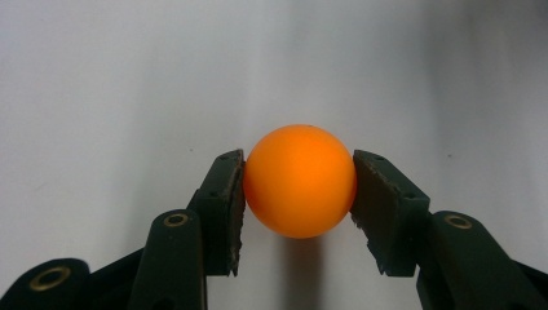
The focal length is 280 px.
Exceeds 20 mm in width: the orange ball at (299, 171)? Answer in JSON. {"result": true}
